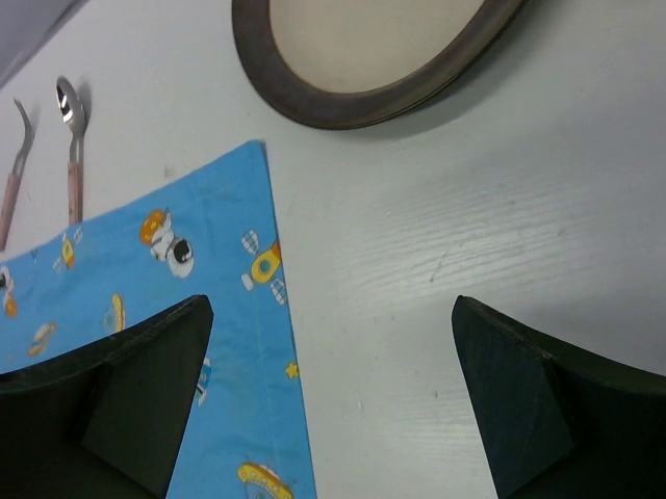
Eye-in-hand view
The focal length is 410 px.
What horizontal direction, left or right, takes the plate @ x=375, y=53 to the spoon @ x=75, y=187 in this picture? -> Left
If the plate @ x=375, y=53 were pushed to the spoon @ x=75, y=187, would it move closer to the viewer or farther from the viewer? -> Farther
Tell me whether the plate @ x=375, y=53 needs to go down or up in the image to reach the spoon @ x=75, y=187. -> Down
